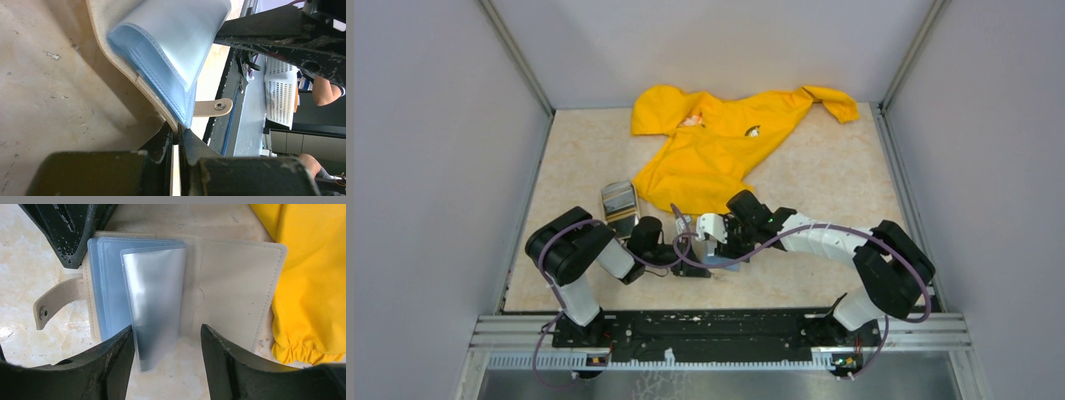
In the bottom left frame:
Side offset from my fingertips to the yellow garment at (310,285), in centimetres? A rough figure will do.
Right: 14 cm

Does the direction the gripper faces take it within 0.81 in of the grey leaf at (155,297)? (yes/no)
No

